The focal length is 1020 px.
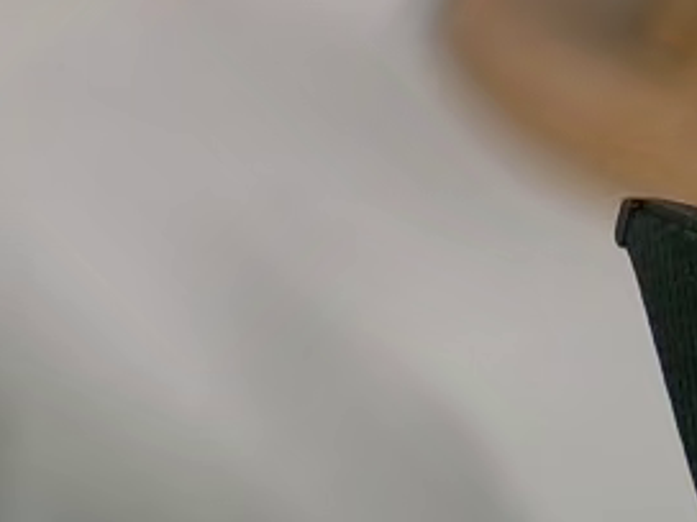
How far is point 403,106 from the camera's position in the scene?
0.829 feet

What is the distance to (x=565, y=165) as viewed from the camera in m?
0.244

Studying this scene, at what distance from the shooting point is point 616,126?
0.808ft

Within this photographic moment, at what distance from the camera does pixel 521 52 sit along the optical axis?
0.262m

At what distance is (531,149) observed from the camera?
0.809 feet

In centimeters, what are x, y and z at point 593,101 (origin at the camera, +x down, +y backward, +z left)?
(-3.9, -25.2, -5.8)

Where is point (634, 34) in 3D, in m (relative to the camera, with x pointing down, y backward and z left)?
(-0.060, -0.276, -0.074)

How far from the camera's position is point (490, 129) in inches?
9.97

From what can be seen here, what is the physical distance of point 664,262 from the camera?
0.331 feet

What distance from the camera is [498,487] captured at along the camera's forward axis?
0.163 meters

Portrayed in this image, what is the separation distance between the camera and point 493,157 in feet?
0.803
